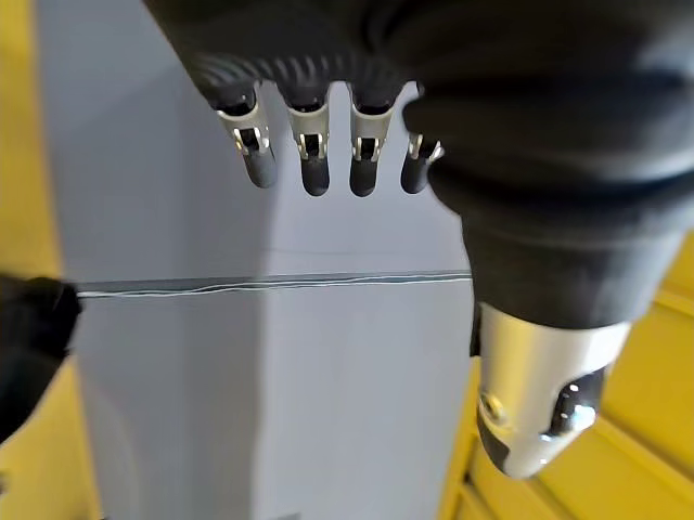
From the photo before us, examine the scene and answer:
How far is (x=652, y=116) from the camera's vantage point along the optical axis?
64 mm

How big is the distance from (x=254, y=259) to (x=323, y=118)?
1.516ft

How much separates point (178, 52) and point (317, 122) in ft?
0.224

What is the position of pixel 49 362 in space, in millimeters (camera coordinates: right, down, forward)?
(-145, 44, 154)

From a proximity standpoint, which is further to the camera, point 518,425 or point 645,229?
point 518,425

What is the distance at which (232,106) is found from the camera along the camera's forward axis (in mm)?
127

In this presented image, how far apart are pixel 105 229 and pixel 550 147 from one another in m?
0.576

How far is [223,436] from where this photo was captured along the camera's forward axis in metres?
0.657

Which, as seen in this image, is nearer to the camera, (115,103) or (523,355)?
(523,355)

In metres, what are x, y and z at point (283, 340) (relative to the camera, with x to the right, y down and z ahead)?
(-0.145, 0.142, 0.648)

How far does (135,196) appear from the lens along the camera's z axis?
0.479m

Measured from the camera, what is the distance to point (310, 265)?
62.8 centimetres

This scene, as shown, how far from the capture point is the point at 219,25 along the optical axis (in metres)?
0.078

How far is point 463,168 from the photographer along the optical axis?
0.253 feet

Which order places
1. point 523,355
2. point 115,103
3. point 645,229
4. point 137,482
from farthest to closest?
point 137,482 → point 115,103 → point 523,355 → point 645,229

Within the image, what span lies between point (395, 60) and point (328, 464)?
90.3 cm

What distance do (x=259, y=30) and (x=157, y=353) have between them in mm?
605

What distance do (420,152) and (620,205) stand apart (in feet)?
0.437

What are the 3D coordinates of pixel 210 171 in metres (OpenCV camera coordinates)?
(-0.225, -0.151, 0.508)

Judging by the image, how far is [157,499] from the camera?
64.3 centimetres

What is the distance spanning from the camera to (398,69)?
7.4cm

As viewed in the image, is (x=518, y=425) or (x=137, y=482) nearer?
(x=518, y=425)

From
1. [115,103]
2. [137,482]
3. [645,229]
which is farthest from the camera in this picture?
[137,482]
